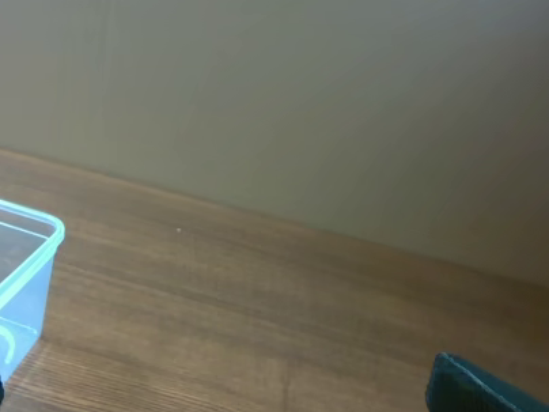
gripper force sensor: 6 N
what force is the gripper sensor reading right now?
the gripper force sensor reads 6 N.
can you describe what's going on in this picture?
a brown wood-look surface runs across the view with a plain, dull beige-grey backdrop behind it. a translucent, pale bluish plastic tub is partly in view at the left edge, and something dark pokes in at the bottom right corner. most of the surface is empty.
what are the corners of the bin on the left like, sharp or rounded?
the corner you can see is rounded.
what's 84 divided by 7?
it's 12
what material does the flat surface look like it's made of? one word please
wood
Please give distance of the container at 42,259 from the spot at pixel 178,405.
5.6 inches
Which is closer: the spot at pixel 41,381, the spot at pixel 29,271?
the spot at pixel 29,271
